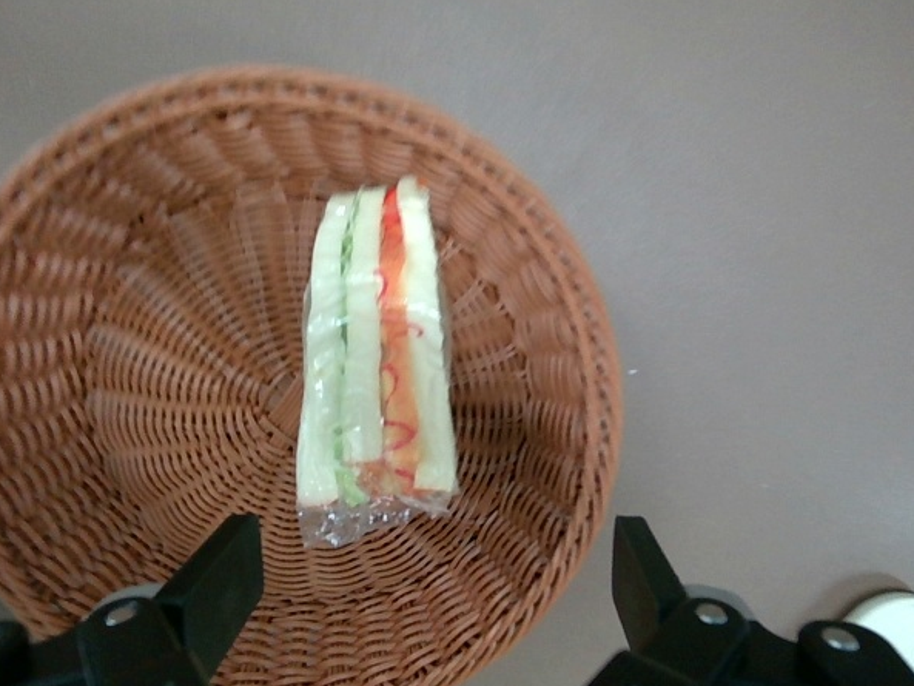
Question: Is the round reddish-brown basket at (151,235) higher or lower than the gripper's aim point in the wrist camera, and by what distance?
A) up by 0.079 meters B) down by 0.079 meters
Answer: A

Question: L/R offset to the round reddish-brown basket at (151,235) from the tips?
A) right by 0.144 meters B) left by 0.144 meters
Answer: B

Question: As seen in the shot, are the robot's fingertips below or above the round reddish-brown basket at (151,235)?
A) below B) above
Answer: A

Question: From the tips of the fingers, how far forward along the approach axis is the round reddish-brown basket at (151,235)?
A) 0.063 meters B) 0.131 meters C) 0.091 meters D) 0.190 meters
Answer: B

